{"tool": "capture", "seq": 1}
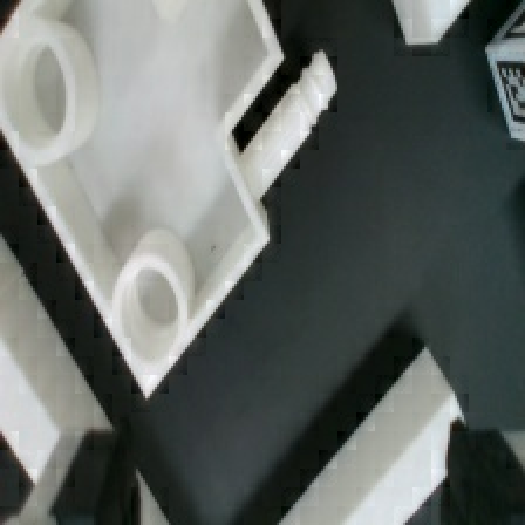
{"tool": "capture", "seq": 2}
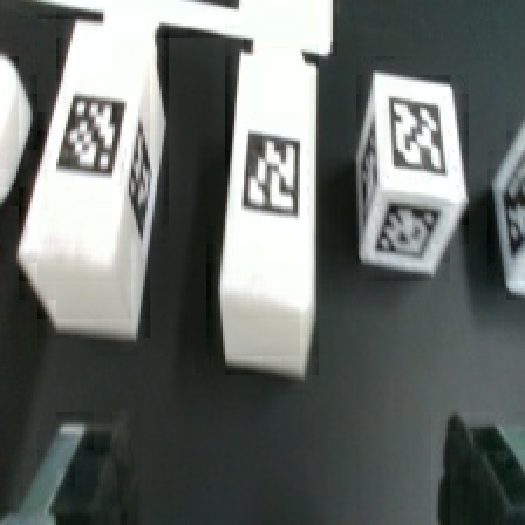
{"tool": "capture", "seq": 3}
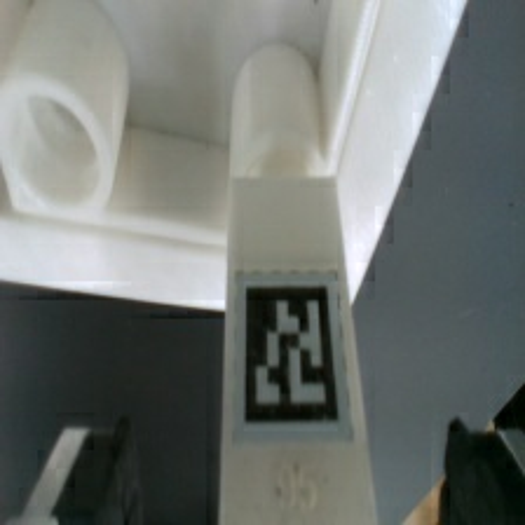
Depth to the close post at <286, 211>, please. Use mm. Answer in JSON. {"estimate_mm": 100}
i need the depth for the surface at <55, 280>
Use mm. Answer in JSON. {"estimate_mm": 135}
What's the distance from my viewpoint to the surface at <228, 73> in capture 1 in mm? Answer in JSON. {"estimate_mm": 175}
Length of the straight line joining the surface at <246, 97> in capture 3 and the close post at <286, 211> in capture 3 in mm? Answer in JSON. {"estimate_mm": 32}
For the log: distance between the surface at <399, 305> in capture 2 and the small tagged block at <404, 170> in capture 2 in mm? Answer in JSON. {"estimate_mm": 34}
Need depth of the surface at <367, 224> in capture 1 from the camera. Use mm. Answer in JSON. {"estimate_mm": 193}
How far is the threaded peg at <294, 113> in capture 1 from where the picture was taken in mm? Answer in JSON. {"estimate_mm": 164}
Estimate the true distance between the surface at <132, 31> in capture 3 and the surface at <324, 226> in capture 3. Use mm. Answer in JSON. {"estimate_mm": 74}
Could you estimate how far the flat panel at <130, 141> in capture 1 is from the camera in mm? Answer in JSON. {"estimate_mm": 179}
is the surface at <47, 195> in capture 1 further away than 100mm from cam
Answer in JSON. {"estimate": true}
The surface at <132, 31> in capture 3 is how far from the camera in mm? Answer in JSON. {"estimate_mm": 122}
